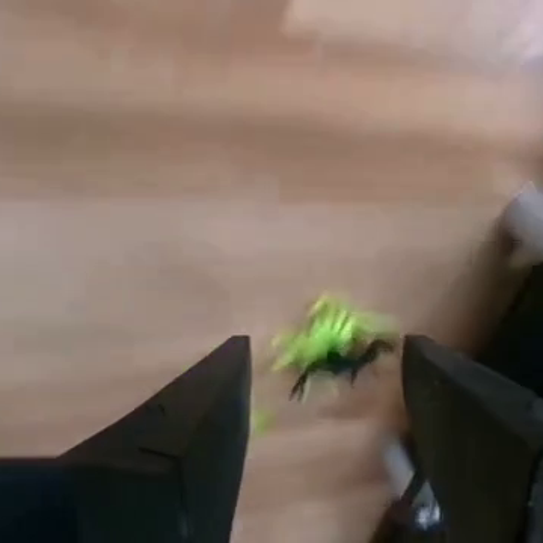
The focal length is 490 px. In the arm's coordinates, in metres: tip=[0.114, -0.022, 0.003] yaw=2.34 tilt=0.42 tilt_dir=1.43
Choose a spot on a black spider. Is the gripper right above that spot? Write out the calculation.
Black spider: at (341, 364)
Where the gripper would land: (313, 303)
Gap right in the image ~ 0.009 m
Gap up in the image ~ -0.024 m
Image right, in the arm's axes = (cos(yaw), sin(yaw)) = (cos(2.34), sin(2.34)) = (-0.696, 0.718)
Image up, in the arm's axes = (-sin(yaw), cos(yaw)) = (-0.718, -0.696)
Move = gap right * image right + gap up * image up = 0.009 * (-0.696, 0.718) + (-0.024) * (-0.718, -0.696) = (0.011, 0.023) m
Target = tip + move = (0.114, -0.022) + (0.011, 0.023) = (0.125, 0.001) m
Distance to move = sqrt(0.011**2 + 0.023**2) = 0.025 m
Lined up (within 0.02 m)? 0.025 >= 0.02, so no
